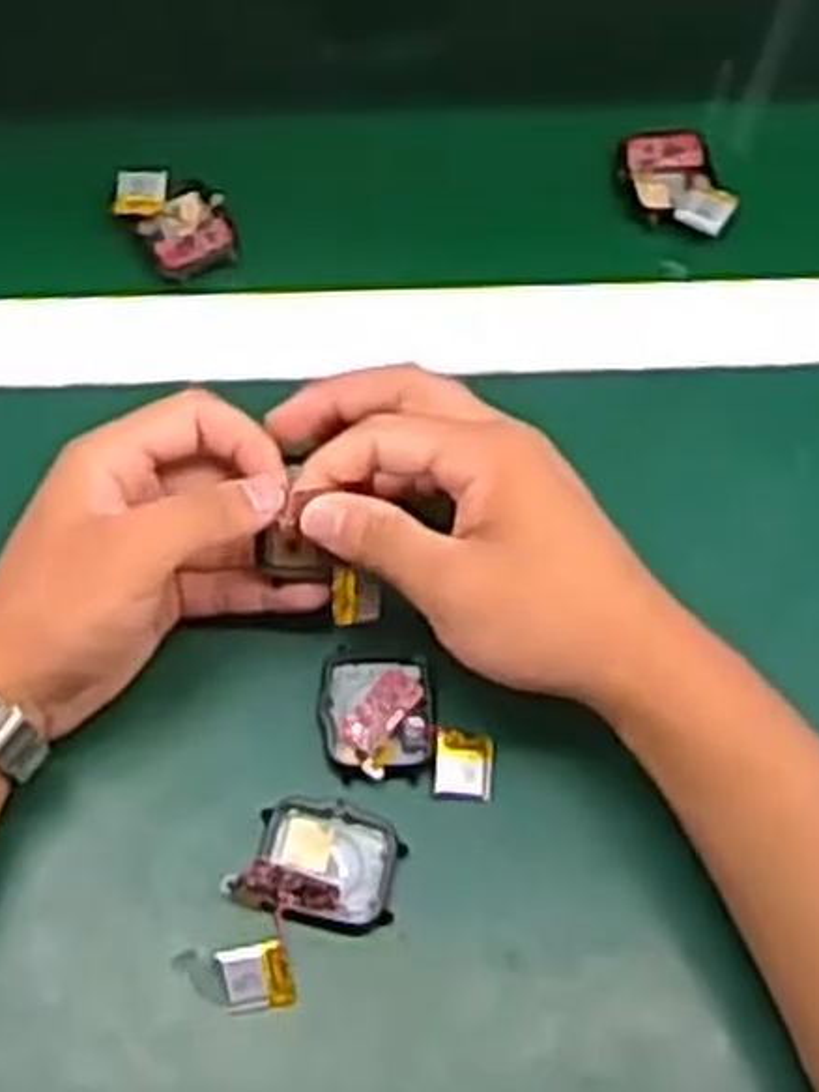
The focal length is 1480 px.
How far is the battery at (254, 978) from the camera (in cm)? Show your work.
Edges: (220, 987), (292, 970)
Real size ≈ 2.4 cm
Apparent size = √((292 − 220)² + (987 − 970)²) = 74 px
Distance from the camera = focal length × real size / apparent size = 1480 × 2.4 / 74 = 48.0 cm
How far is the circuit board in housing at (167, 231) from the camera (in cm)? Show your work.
Edges: (113, 216), (231, 217)
Real size ≈ 4.8 cm
Apparent size = √((231 − 113)² + (217 − 216)²) = 118 px
Distance from the camera = focal length × real size / apparent size = 1480 × 4.8 / 118 = 60.2 cm
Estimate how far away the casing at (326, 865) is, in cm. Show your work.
Edges: (225, 877), (390, 918)
Real size ≈ 5.6 cm
Apparent size = √((390 − 225)² + (918 − 877)²) = 170 px
Distance from the camera = focal length × real size / apparent size = 1480 × 5.6 / 170 = 48.8 cm
